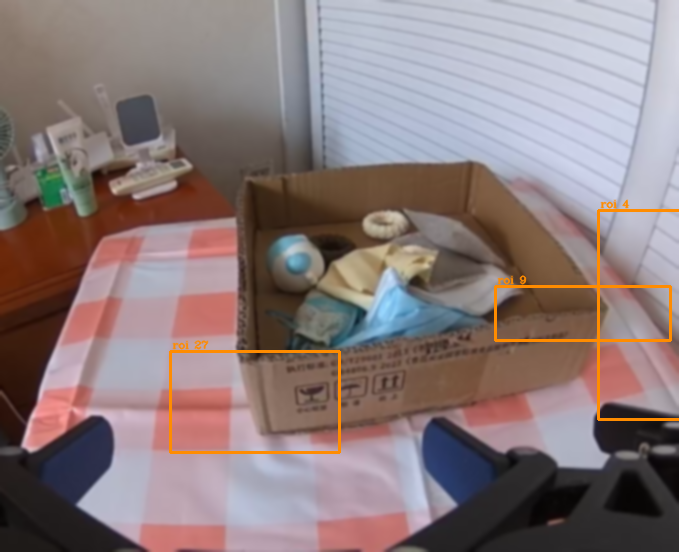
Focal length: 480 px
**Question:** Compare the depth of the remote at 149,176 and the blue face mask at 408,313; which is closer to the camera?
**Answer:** blue face mask

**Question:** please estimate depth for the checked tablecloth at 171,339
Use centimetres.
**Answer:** 38.3

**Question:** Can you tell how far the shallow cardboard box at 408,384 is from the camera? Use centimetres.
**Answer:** 30.0

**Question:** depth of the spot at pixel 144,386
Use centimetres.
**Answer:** 34.0

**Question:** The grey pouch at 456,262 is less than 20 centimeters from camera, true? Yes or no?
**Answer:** No.

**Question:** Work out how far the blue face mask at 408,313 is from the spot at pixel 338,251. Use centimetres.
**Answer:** 14.4

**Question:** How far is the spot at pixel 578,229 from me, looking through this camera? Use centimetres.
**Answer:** 57.5

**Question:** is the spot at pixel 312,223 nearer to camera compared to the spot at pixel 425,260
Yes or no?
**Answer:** No.

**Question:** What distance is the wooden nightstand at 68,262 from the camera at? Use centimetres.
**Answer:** 56.8

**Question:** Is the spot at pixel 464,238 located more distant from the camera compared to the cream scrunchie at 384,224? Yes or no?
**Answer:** No.

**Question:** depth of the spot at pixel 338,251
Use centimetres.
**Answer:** 43.4

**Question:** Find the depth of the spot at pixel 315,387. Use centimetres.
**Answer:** 28.5

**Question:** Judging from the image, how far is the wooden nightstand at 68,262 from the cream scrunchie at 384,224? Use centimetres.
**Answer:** 41.7

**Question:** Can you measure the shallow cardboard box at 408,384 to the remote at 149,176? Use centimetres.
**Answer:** 58.2

